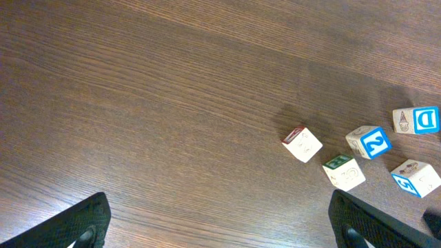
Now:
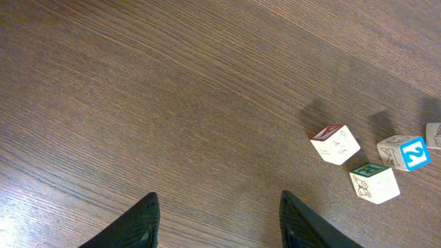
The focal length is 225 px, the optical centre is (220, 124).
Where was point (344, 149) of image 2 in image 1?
[307, 148]
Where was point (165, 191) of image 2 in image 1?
[165, 201]
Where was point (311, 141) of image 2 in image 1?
[282, 143]
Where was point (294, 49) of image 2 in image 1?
[256, 66]
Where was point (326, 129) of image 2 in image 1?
[293, 132]
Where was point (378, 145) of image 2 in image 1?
[346, 137]
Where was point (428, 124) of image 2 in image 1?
[394, 111]
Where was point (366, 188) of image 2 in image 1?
[335, 178]
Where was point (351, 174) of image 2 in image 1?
[323, 167]
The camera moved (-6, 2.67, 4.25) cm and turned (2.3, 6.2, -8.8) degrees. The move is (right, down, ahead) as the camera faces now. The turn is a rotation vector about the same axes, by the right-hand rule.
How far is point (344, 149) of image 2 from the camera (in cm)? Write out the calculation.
Match in image 1: (307, 148)
Lens distortion: small
With the camera's turn undone = (307, 148) rotated by (-2.3, -6.2, 8.8) degrees = (275, 167)
Shift in x = 275 − 344 = -69 px
Pixels from centre = 275 − 220 = 55 px
Depth = (focal length × move right − pixels from centre × move ahead) ÷ shift = (225 × (-6) − 55 × 4.25) ÷ (-69) = (-1350 − 233.75) ÷ (-69) = -1583.75 ÷ (-69) = 23.0 cm
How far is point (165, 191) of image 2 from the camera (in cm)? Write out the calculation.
Match in image 1: (165, 201)
Lens distortion: small
With the camera's turn undone = (165, 201) rotated by (-2.3, -6.2, 8.8) degrees = (125, 202)
Shift in x = 125 − 165 = -40 px
Pixels from centre = 125 − 220 = -95 px
Depth = (focal length × move right − pixels from centre × move ahead) ÷ shift = (225 × (-6) − (-95) × 4.25) ÷ (-40) = (-1350 − (-403.75)) ÷ (-40) = -946.25 ÷ (-40) = 23.7 cm
